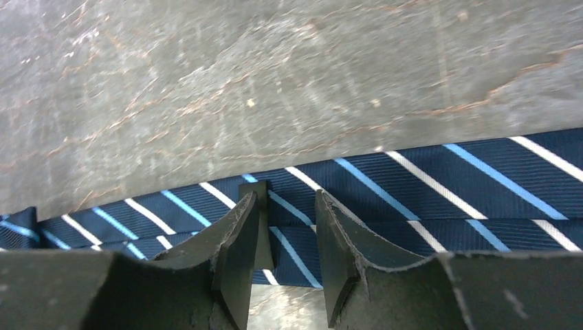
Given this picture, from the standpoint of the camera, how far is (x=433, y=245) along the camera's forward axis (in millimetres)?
132

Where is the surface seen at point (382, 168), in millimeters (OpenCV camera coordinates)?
(45, 1, 144)

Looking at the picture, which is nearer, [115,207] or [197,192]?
[197,192]

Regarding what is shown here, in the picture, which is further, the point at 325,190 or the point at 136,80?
the point at 136,80

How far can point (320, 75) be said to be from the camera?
165 millimetres

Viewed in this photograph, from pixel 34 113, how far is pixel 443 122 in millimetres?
320

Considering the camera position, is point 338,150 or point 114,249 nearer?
point 338,150

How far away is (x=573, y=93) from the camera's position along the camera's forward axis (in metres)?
0.123

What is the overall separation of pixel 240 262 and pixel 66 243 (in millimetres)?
190

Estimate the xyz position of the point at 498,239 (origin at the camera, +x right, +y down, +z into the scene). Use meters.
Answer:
(0.087, 0.031, 0.123)

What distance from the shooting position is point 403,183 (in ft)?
0.457

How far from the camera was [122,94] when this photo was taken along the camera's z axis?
8.69 inches

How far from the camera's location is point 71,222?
0.214 meters

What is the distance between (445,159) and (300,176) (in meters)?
0.070

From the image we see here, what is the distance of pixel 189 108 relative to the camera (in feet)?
0.641

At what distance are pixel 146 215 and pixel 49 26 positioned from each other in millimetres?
217

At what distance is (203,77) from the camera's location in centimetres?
19.5
